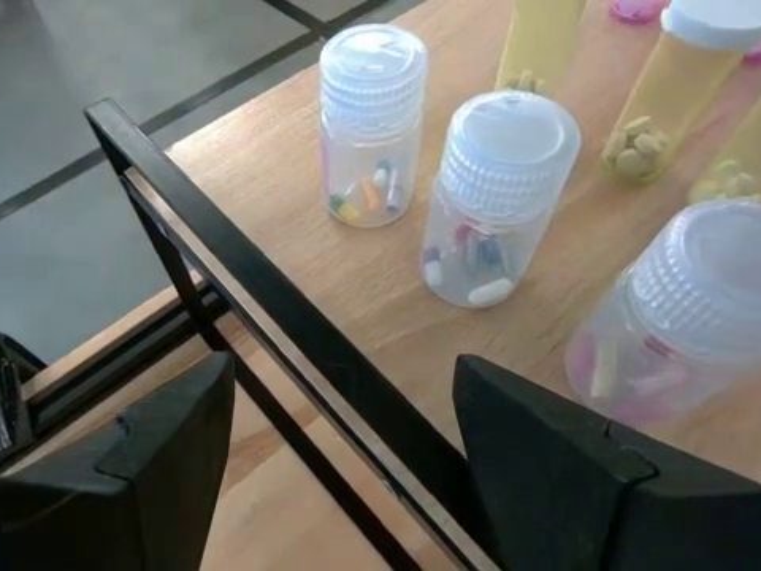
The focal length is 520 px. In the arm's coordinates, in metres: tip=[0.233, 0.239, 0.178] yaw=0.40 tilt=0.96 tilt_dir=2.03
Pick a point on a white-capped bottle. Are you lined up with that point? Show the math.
White-capped bottle: at (373, 62)
Where the gripper would land if it went straight down: (356, 403)
Offset right in the picture ≈ 0.010 m
Offset up in the picture ≈ 0.092 m
Picture right, in the arm's axes = (cos(yaw), sin(yaw)) = (cos(0.40), sin(0.40)) = (0.921, 0.389)
Picture up, in the arm's axes = (-sin(yaw), cos(yaw)) = (-0.389, 0.921)
Move = offset right × picture right + offset up × picture up = 0.010 × (0.921, 0.389) + 0.092 × (-0.389, 0.921) = (-0.027, 0.089) m
Target = tip + move = (0.233, 0.239) + (-0.027, 0.089) = (0.206, 0.328) m
Length of the move = √((-0.027)² + 0.089²) = 0.093 m
Lined up (within 0.02 m)? 0.093 ≥ 0.02, so no
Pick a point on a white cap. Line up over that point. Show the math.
White cap: at (722, 24)
Where the gripper would land if it went straight down: (356, 403)
Offset right in the picture ≈ 0.108 m
Offset up in the picture ≈ 0.097 m
Picture right, in the arm's axes = (cos(yaw), sin(yaw)) = (cos(0.40), sin(0.40)) = (0.921, 0.389)
Picture up, in the arm's axes = (-sin(yaw), cos(yaw)) = (-0.389, 0.921)
Move = offset right × picture right + offset up × picture up = 0.108 × (0.921, 0.389) + 0.097 × (-0.389, 0.921) = (0.062, 0.131) m
Target = tip + move = (0.233, 0.239) + (0.062, 0.131) = (0.295, 0.370) m
Length of the move = √(0.062² + 0.131²) = 0.145 m
Lined up already (within 0.02 m)? 0.145 ≥ 0.02, so no
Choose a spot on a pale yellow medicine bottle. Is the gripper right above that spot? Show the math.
Pale yellow medicine bottle: at (543, 42)
Where the gripper would land if it went straight down: (356, 403)
Offset right in the picture ≈ 0.076 m
Offset up in the picture ≈ 0.136 m
Picture right, in the arm's axes = (cos(yaw), sin(yaw)) = (cos(0.40), sin(0.40)) = (0.921, 0.389)
Picture up, in the arm's axes = (-sin(yaw), cos(yaw)) = (-0.389, 0.921)
Move = offset right × picture right + offset up × picture up = 0.076 × (0.921, 0.389) + 0.136 × (-0.389, 0.921) = (0.017, 0.155) m
Target = tip + move = (0.233, 0.239) + (0.017, 0.155) = (0.250, 0.394) m
Length of the move = √(0.017² + 0.155²) = 0.156 m
Lined up (within 0.02 m)? 0.156 ≥ 0.02, so no
